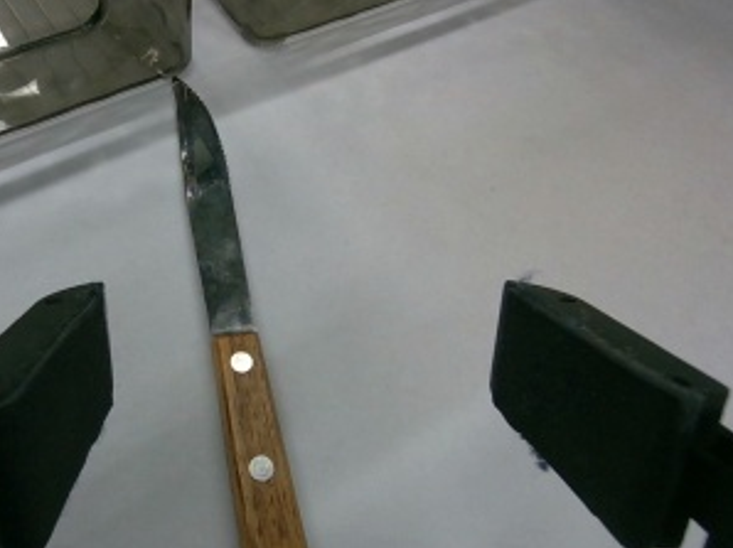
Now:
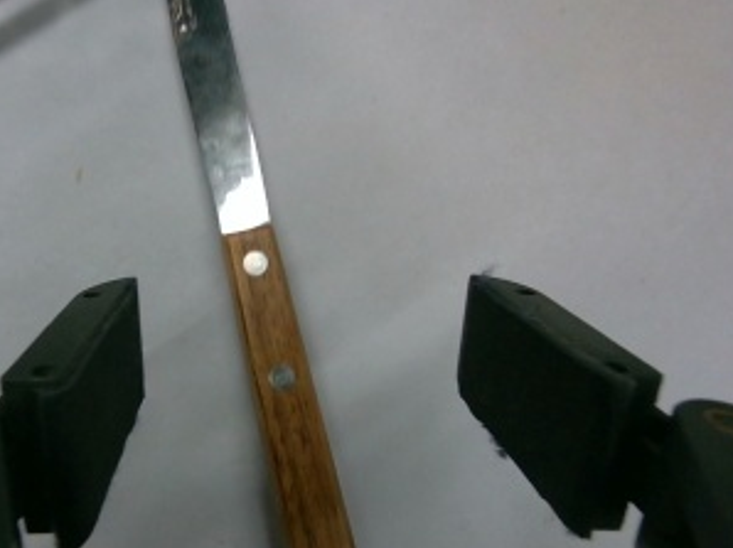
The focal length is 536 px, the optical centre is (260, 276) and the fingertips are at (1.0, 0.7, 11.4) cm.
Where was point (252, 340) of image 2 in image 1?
[234, 431]
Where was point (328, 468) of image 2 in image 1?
out of view
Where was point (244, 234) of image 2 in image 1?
[233, 337]
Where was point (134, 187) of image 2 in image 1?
[137, 297]
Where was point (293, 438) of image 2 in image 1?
[271, 530]
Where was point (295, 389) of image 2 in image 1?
[274, 480]
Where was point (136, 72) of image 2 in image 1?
[150, 208]
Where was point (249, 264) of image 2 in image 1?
[235, 362]
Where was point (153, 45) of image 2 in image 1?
[167, 190]
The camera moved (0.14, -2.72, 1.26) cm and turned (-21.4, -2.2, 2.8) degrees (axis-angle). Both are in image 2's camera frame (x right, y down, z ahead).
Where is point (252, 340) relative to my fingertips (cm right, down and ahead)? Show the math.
Match in image 1: (234, 431)
Lens distortion: small
With the camera's turn undone = (234, 431) rotated by (21.4, 2.2, -2.8) degrees = (258, 227)
Disparity in y = 227 − 340 = -113 px
Pixels from centre = 227 − 276 = -49 px
Depth = (focal length × move down − pixels from centre × move ahead) / disparity = (536 × (-2.72) − (-49) × 1.26) / (-113) = (-1457.92 − (-61.74)) / (-113) = -1396.18 / (-113) = 12.4 cm
Right of the camera = (x − centre x) × depth / focal length = (252 − 260) × 12.4 / 536 = -0.2 cm
Down from the camera = (y − centre y) × depth / focal length = (340 − 276) × 12.4 / 536 = 1.5 cm
From the fingertips = (right, down, depth) − fingertips = (-0.2, 1.5, 12.4) − (1.0, 0.7, 11.4) = (-1.2, 0.8, 1.0) cm
If I closed now, would that point be between the fingertips? maybe
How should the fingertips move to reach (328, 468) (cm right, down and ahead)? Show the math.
Match in image 1: out of view, so can't triangulate
Depth ≈ 11.9 cm
Right of the camera = (x − centre x) × depth / focal length = (328 − 260) × 11.9 / 536 = 1.5 cm
Down from the camera = (y − centre y) × depth / focal length = (468 − 276) × 11.9 / 536 = 4.3 cm
From the fingertips = (right, down, depth) − fingertips = (1.5, 4.3, 11.9) − (1.0, 0.7, 11.4) = (0.5, 3.6, 0.5) cm
If I closed now, would that point be between the fingertips? no
